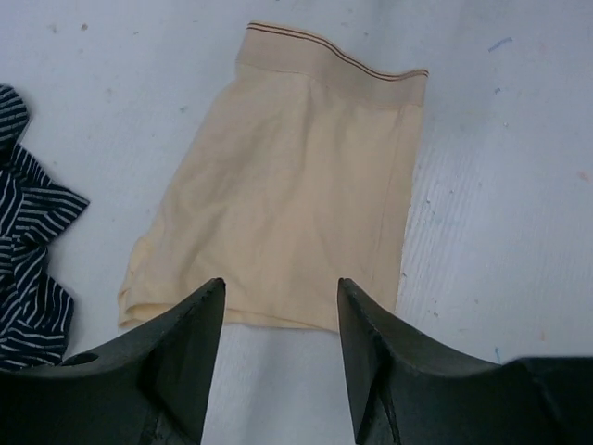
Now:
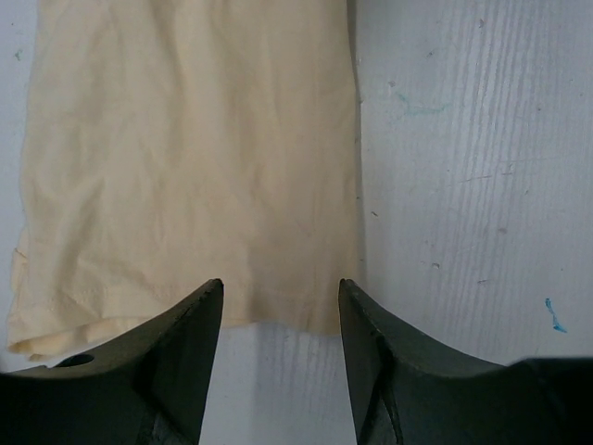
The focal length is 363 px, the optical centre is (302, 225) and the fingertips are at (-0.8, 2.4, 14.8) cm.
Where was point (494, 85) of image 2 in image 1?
[482, 218]
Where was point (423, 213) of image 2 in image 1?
[434, 281]
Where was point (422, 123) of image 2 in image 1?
[441, 228]
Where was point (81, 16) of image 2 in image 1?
[255, 106]
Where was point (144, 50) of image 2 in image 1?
[291, 138]
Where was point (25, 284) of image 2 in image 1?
[152, 263]
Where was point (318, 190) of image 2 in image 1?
[374, 250]
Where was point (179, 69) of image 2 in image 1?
[306, 156]
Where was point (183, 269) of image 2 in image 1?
[270, 281]
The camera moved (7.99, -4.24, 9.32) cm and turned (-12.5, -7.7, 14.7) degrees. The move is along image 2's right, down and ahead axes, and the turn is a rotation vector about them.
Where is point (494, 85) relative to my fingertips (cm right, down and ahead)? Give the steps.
In image 1: (482, 218)
Lens distortion: small
With the camera's turn undone = (482, 218) rotated by (12.5, 7.7, -14.7) degrees = (537, 75)
Disparity in x = 537 - 494 = 43 px
Pixels from centre = 537 - 302 = 235 px
Depth = (focal length · move right - pixels from centre · move ahead) / disparity = (363 · 7.99 - 235 · 9.32) / 43 = (2900.37 - 2190.2) / 43 = 710.17 / 43 = 16.5 cm
Right of the camera ≈ 8.9 cm
Down from the camera ≈ -6.4 cm
From the fingertips = (right, down, depth) - fingertips = (8.9, -6.4, 16.5) - (-0.8, 2.4, 14.8) = (9.7, -8.8, 1.7) cm
Would closing now pinch that exact spot? no
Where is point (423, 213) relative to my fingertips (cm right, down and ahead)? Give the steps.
In image 1: (434, 281)
Lens distortion: small
With the camera's turn undone = (434, 281) rotated by (12.5, 7.7, -14.7) degrees = (493, 159)
Disparity in x = 493 - 423 = 70 px
Pixels from centre = 493 - 302 = 191 px
Depth = (focal length · move right - pixels from centre · move ahead) / disparity = (363 · 7.99 - 191 · 9.32) / 70 = (2900.37 - 1780.12) / 70 = 1120.25 / 70 = 16.0 cm
Right of the camera = (x - centre x) · depth / focal length = (423 - 302) · 16.0 / 363 = 5.3 cm
Down from the camera = (y - centre y) · depth / focal length = (213 - 225) · 16.0 / 363 = -0.5 cm
From the fingertips = (right, down, depth) - fingertips = (5.3, -0.5, 16.0) - (-0.8, 2.4, 14.8) = (6.1, -2.9, 1.2) cm
Would closing now pinch that exact spot? no
